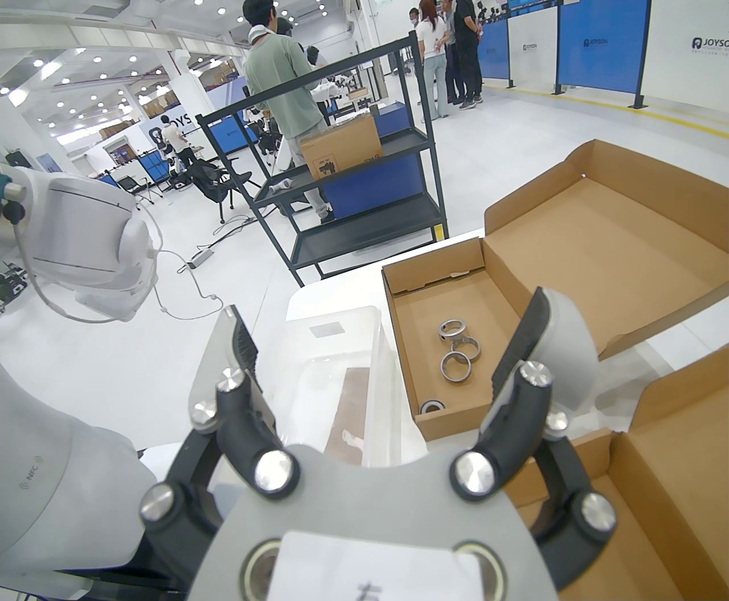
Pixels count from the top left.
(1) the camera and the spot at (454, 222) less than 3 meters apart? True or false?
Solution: True
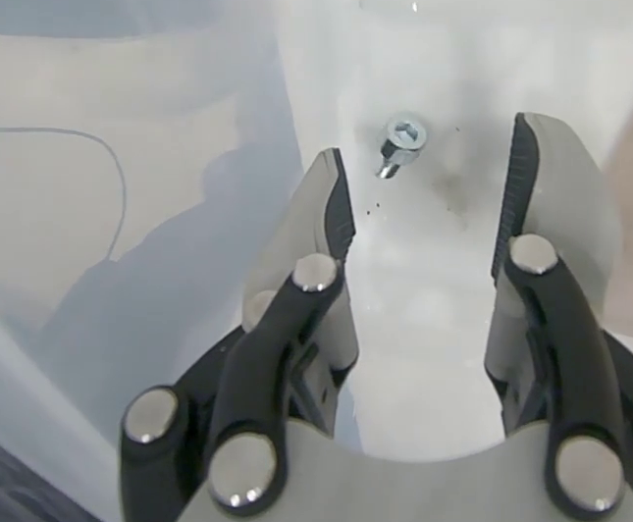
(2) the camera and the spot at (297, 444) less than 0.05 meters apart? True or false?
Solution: False
